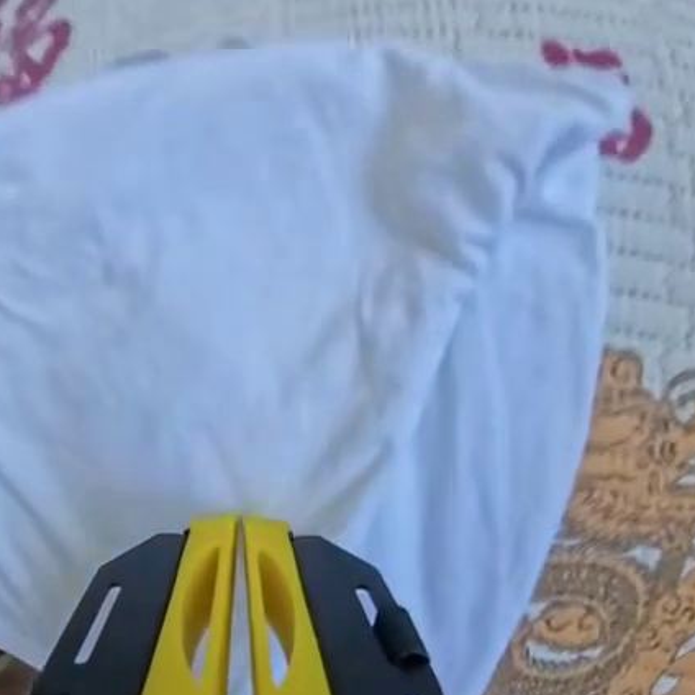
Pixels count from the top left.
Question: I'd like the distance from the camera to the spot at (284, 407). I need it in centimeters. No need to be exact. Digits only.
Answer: 15

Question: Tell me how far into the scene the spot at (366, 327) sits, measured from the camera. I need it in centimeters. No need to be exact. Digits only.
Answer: 15

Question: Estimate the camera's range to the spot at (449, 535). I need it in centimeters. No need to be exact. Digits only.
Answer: 14

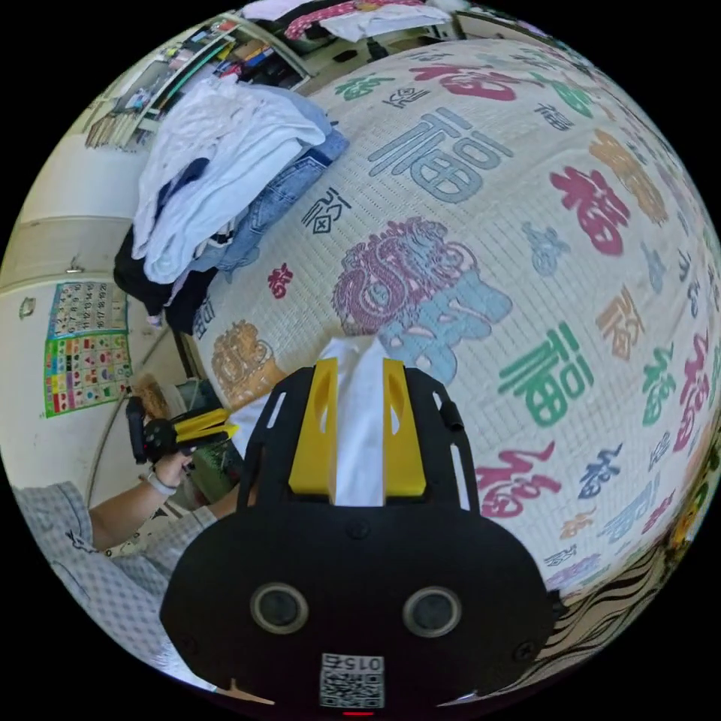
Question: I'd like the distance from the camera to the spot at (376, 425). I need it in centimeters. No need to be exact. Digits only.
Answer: 22

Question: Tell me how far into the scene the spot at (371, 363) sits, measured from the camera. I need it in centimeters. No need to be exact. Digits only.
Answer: 21

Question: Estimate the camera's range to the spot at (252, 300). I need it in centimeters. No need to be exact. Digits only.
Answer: 27

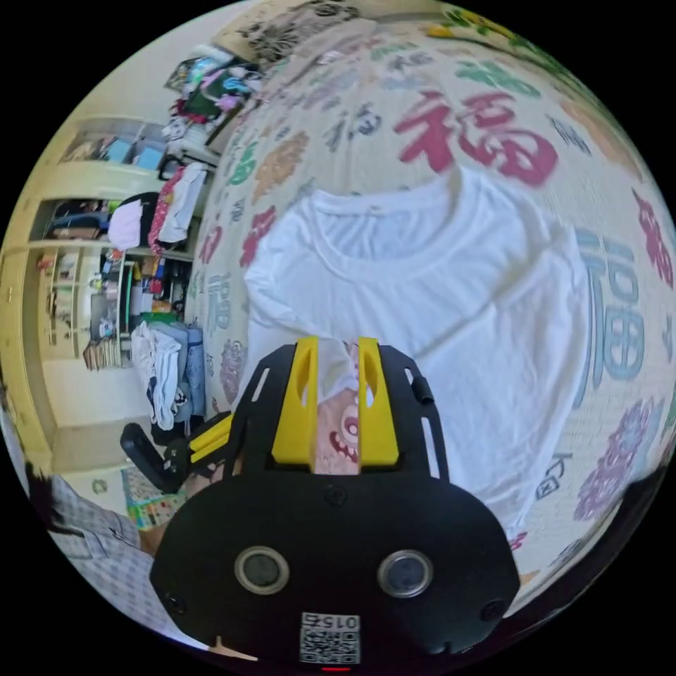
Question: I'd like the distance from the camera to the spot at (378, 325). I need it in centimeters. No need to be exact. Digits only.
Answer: 18

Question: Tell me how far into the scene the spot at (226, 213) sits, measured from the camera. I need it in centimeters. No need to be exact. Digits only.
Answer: 37

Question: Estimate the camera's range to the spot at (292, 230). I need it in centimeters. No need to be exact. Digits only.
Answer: 24

